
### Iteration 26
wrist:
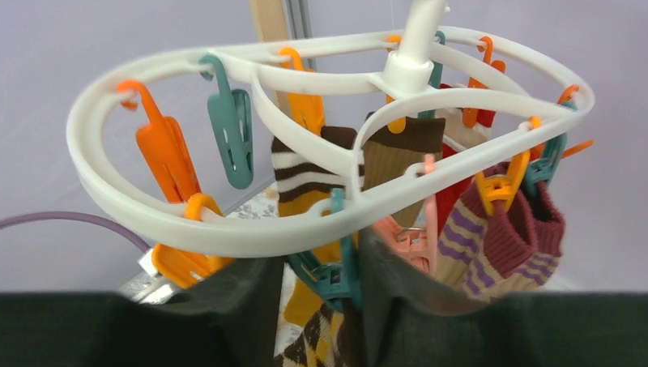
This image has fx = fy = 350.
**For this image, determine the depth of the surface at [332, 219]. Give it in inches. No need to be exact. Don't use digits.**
Five inches.

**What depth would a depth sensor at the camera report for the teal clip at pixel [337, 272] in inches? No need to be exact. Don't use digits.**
Five inches.

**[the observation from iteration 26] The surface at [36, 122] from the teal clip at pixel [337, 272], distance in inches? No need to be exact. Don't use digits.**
Twenty-one inches.

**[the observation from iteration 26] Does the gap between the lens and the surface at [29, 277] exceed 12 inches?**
Yes.


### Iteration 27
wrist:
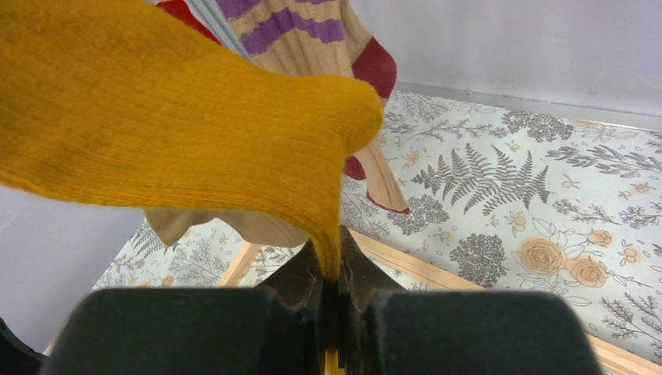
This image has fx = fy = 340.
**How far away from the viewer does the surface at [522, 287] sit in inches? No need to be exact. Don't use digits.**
Thirteen inches.

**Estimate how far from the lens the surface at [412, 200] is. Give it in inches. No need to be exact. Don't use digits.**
Seventeen inches.

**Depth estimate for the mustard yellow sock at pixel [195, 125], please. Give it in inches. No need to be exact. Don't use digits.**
Four inches.

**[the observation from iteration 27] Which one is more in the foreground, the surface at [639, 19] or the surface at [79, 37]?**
The surface at [79, 37].


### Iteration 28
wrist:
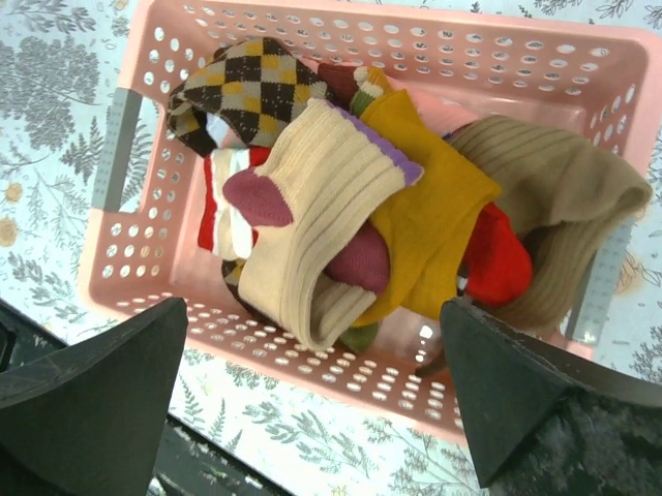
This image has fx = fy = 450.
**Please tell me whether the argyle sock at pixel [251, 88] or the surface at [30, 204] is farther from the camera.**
The surface at [30, 204].


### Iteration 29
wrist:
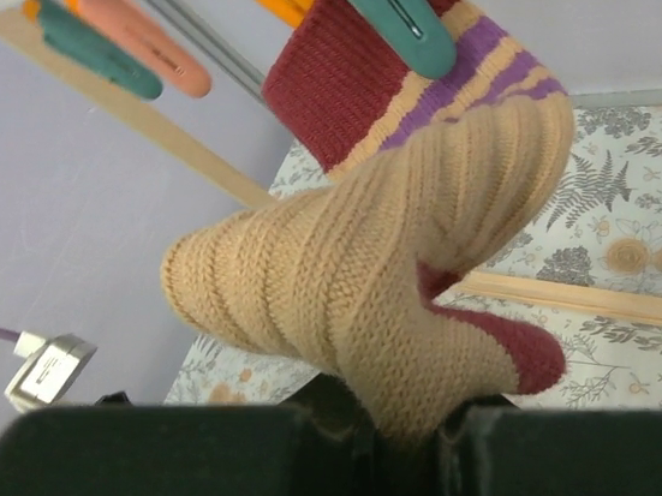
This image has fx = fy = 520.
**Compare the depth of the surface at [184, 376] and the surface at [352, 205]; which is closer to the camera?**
The surface at [352, 205].

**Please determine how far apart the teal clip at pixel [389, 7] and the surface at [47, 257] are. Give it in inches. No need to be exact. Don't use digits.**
Twenty-nine inches.

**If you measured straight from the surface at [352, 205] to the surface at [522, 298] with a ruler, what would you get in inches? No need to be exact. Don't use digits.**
Nineteen inches.

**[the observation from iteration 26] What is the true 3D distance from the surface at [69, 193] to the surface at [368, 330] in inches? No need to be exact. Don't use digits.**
Twenty-four inches.

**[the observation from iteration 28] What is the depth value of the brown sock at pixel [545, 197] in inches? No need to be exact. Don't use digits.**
Nine inches.

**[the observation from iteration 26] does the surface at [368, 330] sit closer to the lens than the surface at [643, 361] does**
No.

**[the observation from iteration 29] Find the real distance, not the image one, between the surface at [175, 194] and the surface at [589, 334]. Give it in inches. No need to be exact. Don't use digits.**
Twenty-five inches.

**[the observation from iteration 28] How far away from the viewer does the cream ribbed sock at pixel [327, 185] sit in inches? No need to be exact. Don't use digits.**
Nine inches.

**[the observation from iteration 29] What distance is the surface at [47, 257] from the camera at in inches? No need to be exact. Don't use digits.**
Twenty-nine inches.

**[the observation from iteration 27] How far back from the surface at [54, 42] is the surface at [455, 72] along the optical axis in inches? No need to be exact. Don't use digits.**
Fifteen inches.

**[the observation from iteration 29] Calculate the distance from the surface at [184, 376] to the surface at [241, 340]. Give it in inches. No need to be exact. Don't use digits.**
Thirty-one inches.

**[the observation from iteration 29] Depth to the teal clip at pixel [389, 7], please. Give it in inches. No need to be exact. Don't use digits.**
Five inches.

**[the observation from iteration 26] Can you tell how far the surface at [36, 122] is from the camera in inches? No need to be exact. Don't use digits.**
Nineteen inches.

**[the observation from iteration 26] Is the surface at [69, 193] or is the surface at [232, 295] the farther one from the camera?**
The surface at [69, 193].

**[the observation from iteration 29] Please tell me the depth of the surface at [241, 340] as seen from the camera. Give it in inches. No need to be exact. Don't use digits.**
Three inches.

